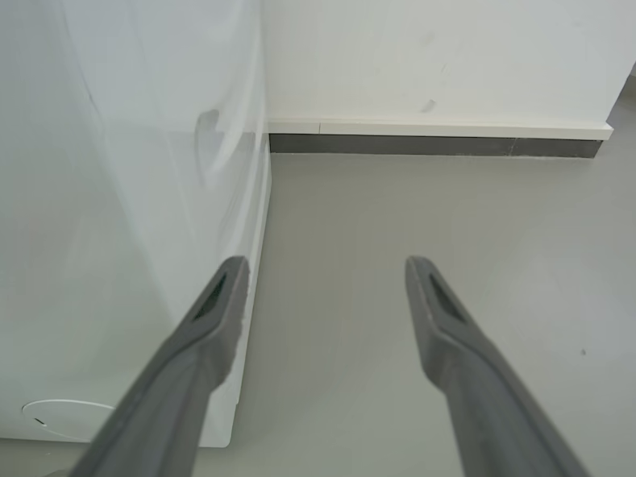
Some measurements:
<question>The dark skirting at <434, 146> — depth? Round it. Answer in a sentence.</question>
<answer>Looking through the camera, the dark skirting at <434, 146> is about 84 centimeters away.</answer>
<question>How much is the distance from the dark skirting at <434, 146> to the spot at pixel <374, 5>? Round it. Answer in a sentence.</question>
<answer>The real-world distance between the dark skirting at <434, 146> and the spot at pixel <374, 5> is approximately 30 centimeters.</answer>
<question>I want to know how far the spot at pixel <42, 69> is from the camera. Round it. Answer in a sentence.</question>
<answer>From the look of it, the spot at pixel <42, 69> is 13 centimeters from the camera.</answer>
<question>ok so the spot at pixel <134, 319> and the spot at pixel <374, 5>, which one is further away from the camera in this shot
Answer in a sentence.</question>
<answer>Between the spot at pixel <374, 5> and the spot at pixel <134, 319>, the one that lies farther from the camera is the spot at pixel <374, 5>.</answer>
